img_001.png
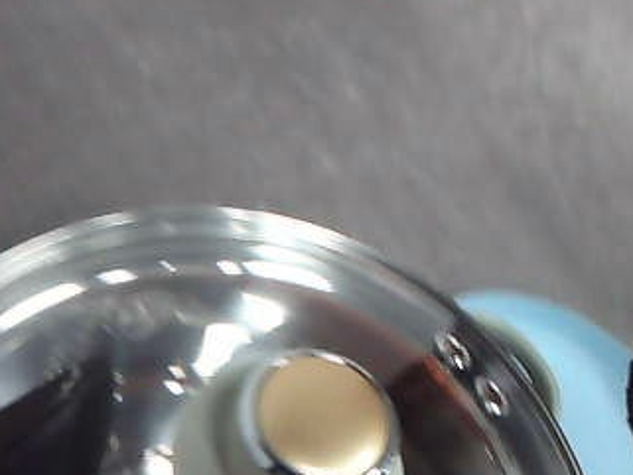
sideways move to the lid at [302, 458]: 2.0 cm to the left.
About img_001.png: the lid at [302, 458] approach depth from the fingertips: 9.0 cm.
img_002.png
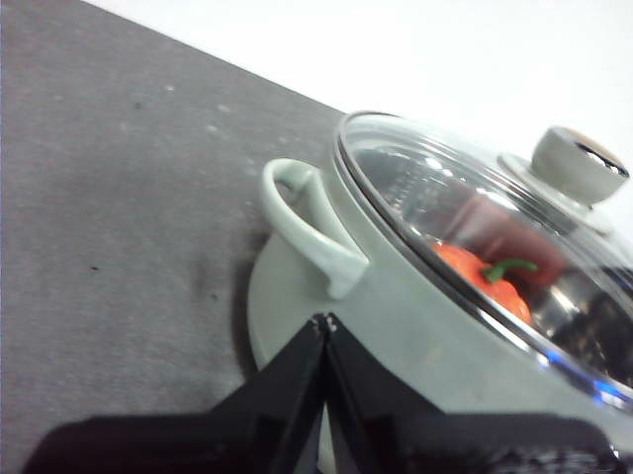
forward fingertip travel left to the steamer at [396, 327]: 4.9 cm.
